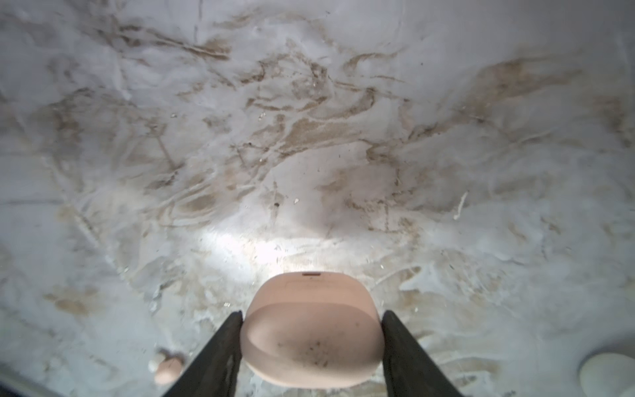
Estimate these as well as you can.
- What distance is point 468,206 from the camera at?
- About 14.8 centimeters
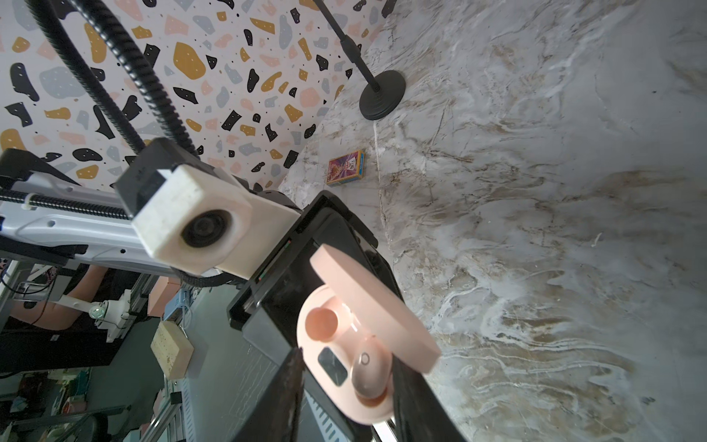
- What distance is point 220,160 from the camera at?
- About 67.2 centimeters
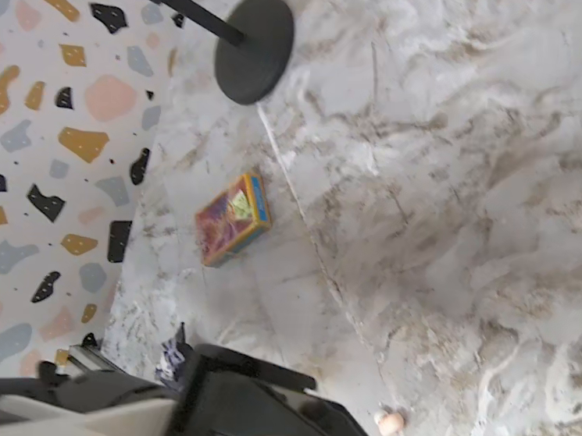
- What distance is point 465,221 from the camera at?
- About 40.2 centimeters
